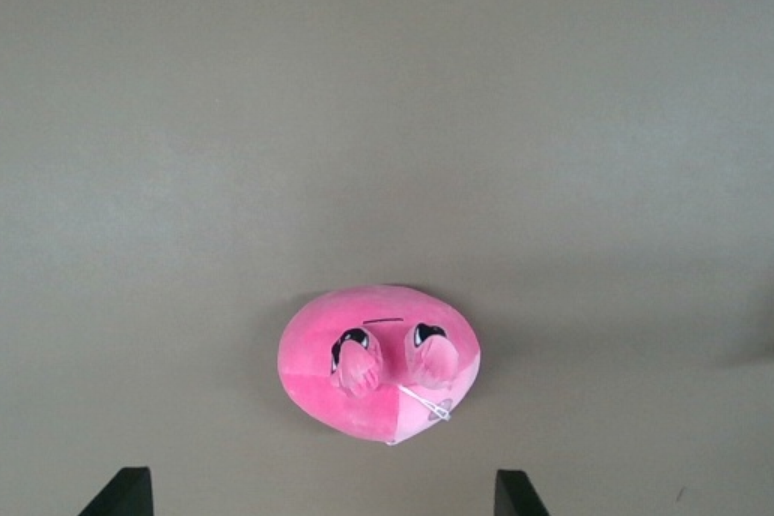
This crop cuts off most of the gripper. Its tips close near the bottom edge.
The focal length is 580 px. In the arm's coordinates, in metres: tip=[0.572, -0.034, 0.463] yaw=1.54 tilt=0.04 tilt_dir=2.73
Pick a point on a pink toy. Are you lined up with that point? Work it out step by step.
Pink toy: pixel (396, 380)
Where the gripper would land: (345, 319)
Offset right in the picture ≈ 0.045 m
Offset up in the picture ≈ -0.040 m
Picture right, in the arm's axes = (cos(yaw), sin(yaw)) = (cos(1.54), sin(1.54)) = (0.031, 1.000)
Picture up, in the arm's axes = (-sin(yaw), cos(yaw)) = (-1.000, 0.031)
Move = offset right * picture right + offset up * picture up = 0.045 * (0.031, 1.000) + (-0.040) * (-1.000, 0.031) = (0.041, 0.044) m
Goal = tip + move = (0.572, -0.034) + (0.041, 0.044) = (0.613, 0.010) m
Distance to move = sqrt(0.041^2 + 0.044^2) = 0.060 m
Lined up (within 0.02 m)? 0.060 >= 0.02, so no
